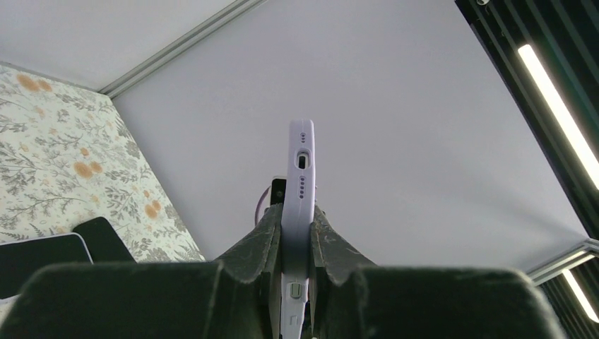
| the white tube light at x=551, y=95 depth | 2.224 m. |
